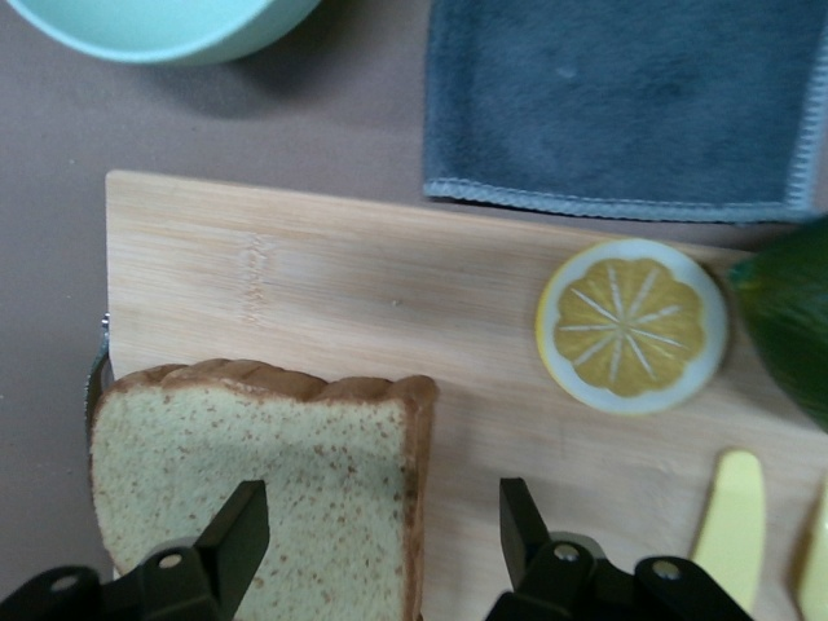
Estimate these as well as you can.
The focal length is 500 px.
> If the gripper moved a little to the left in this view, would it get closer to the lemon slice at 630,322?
no
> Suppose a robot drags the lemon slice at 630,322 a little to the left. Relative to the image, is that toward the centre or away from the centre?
toward the centre
